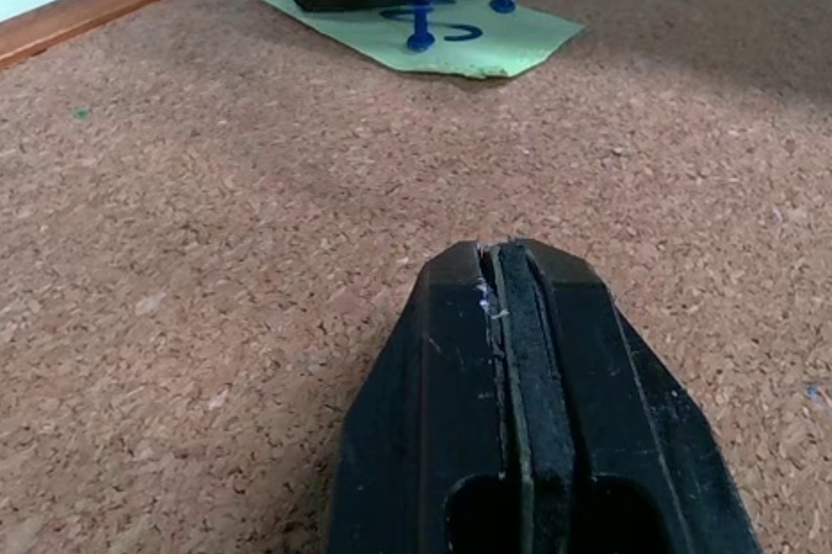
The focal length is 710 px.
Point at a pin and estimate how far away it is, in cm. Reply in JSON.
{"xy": [503, 4], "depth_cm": 20.1}
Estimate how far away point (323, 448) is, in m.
0.099
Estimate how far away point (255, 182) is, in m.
0.143
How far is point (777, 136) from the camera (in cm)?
15.7
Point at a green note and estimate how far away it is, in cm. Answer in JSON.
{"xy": [519, 40], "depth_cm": 18.8}
